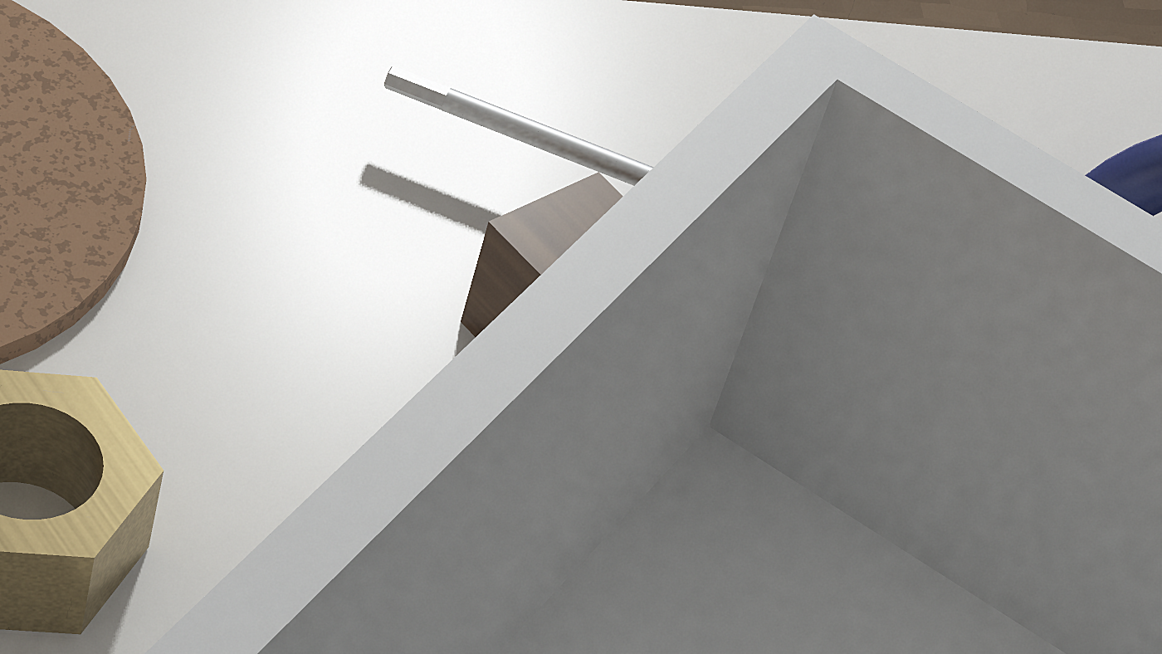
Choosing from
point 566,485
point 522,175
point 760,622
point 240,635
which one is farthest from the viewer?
point 522,175

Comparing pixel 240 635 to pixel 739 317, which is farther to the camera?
pixel 739 317

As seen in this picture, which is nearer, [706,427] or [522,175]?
[706,427]

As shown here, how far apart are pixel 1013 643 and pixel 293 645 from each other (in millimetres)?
147

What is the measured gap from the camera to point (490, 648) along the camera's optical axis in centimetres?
46.2

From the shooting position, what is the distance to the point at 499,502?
423 mm

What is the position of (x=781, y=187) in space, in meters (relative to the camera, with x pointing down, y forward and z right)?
(-0.019, 0.462, 0.027)

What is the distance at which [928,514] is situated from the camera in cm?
49.1

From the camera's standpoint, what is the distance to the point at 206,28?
0.546 meters

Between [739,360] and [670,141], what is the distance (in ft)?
0.222

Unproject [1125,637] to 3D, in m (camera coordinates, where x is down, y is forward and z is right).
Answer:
(0.045, 0.482, 0.078)

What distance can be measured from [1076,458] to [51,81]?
171 mm

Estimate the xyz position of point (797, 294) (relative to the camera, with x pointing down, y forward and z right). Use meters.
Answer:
(-0.005, 0.481, 0.031)

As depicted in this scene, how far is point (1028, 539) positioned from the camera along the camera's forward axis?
48.2cm

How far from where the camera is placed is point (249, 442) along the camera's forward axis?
48.8 centimetres

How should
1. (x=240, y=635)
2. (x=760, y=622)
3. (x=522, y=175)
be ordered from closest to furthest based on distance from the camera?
(x=240, y=635) < (x=760, y=622) < (x=522, y=175)

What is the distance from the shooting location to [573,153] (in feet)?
1.733

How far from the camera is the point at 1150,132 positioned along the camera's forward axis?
1.903ft

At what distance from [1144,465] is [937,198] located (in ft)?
0.154

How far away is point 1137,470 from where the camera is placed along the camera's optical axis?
1.521ft

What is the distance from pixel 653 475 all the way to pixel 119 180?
0.094 m

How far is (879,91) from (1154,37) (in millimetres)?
1672
